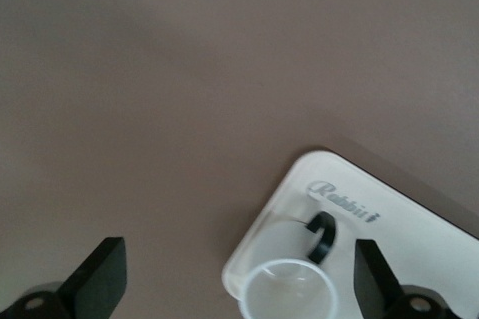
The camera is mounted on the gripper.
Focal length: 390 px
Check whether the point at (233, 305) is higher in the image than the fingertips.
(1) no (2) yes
1
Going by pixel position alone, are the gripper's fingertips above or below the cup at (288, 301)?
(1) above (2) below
1
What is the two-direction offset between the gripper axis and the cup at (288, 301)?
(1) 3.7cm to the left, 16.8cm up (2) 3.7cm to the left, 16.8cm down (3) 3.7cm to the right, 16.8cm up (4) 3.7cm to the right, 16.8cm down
4
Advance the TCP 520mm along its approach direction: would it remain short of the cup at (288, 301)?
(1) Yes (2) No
2
